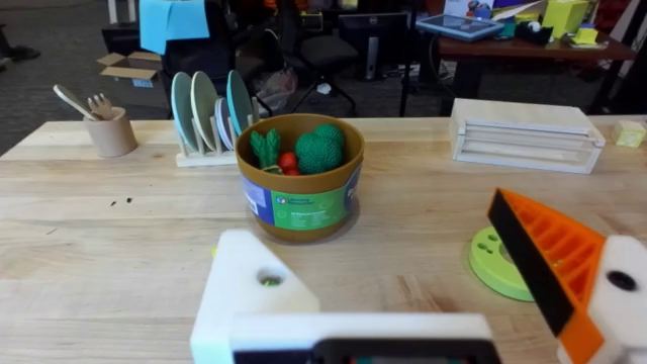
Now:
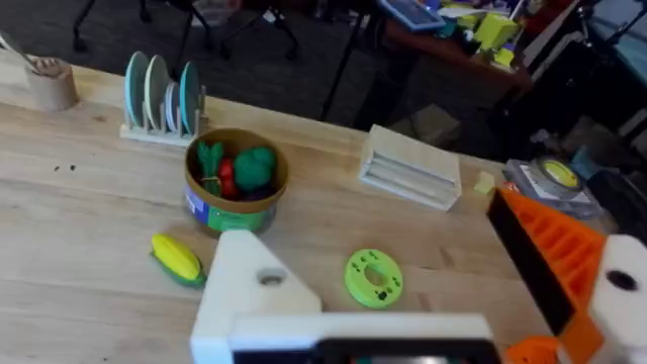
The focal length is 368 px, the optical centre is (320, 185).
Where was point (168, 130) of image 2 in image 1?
[224, 149]
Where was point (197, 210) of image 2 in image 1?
[260, 208]
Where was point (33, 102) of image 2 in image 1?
[95, 153]
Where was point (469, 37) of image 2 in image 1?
[536, 28]
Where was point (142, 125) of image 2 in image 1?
[196, 148]
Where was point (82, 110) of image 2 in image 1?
[140, 152]
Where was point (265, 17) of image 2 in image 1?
[319, 91]
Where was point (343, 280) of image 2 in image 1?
[471, 271]
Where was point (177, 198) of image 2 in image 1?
[240, 211]
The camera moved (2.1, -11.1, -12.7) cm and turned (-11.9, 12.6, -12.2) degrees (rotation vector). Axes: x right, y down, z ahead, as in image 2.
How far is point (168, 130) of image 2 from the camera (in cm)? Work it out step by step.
In image 1: (224, 149)
Lens distortion: small
With the camera's turn undone = (224, 149) rotated by (11.9, -12.6, 12.2) degrees = (144, 30)
Parallax in y = 30 - 130 = -100 px
Pixels from centre = 30 - 185 = -155 px
Depth = (focal length × move down - pixels from centre × move ahead) / parallax = (368 × (-11.1) - (-155) × (-12.7)) / (-100) = (-4084.8 - 1968.5) / (-100) = -6053.3 / (-100) = 60.5 cm
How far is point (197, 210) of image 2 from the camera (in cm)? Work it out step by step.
In image 1: (260, 208)
Lens distortion: small
With the camera's turn undone = (260, 208) rotated by (11.9, -12.6, 12.2) degrees = (176, 107)
Parallax in y = 107 - 210 = -103 px
Pixels from centre = 107 - 185 = -78 px
Depth = (focal length × move down - pixels from centre × move ahead) / parallax = (368 × (-11.1) - (-78) × (-12.7)) / (-103) = (-4084.8 - 990.6) / (-103) = -5075.4 / (-103) = 49.3 cm
